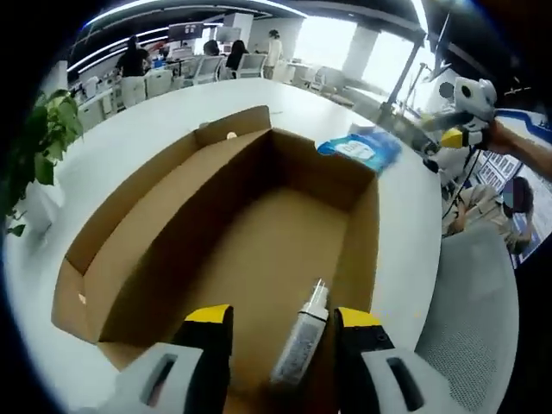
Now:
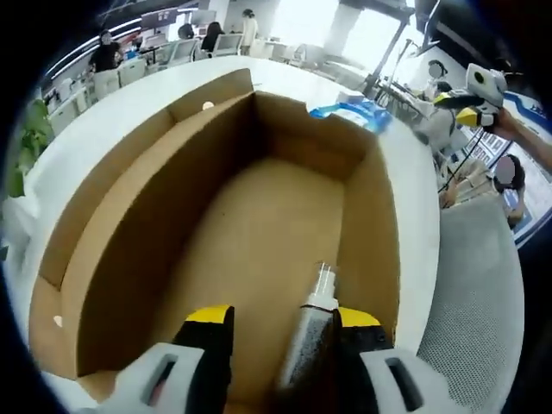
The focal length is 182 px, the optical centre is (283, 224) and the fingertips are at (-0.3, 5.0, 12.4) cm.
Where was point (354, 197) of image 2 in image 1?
[353, 226]
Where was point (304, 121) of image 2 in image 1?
[313, 157]
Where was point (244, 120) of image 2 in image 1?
[262, 154]
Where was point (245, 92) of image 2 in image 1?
[263, 128]
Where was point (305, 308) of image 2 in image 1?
[300, 314]
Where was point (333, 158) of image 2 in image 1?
[337, 190]
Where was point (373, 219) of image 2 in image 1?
[363, 245]
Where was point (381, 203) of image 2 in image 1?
[370, 232]
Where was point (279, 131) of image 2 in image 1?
[291, 165]
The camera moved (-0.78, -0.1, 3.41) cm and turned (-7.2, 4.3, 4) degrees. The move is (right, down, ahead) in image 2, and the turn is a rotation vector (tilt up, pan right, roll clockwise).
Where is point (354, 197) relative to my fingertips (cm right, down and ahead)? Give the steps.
Same point in image 1: (353, 226)
Lens distortion: small
With the camera's turn undone = (353, 226) rotated by (7.2, -4.3, -4) degrees = (337, 199)
Parallax in x = 337 - 354 = -17 px
Pixels from centre = 337 - 283 = 54 px
Depth = (focal length * move right - pixels from centre * move ahead) / parallax = (182 * (-0.78) - 54 * 3.41) / (-17) = (-141.96 - 184.14) / (-17) = -326.1 / (-17) = 19.2 cm
Right of the camera: about 7.9 cm
Down from the camera: about -3.0 cm
Offset = (right, down, depth) - fingertips = (7.9, -3.0, 19.2) - (-0.3, 5.0, 12.4) = (8.2, -8.0, 6.8) cm
Between the fingers? no
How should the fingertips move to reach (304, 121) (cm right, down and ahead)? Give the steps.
Same point in image 1: (313, 157)
Lens distortion: too large to triangulate
Depth: about 17.9 cm
Right of the camera: about 2.3 cm
Down from the camera: about -11.5 cm
Offset = (right, down, depth) - fingertips = (2.3, -11.5, 17.9) - (-0.3, 5.0, 12.4) = (2.6, -16.5, 5.5) cm
Between the fingers? no
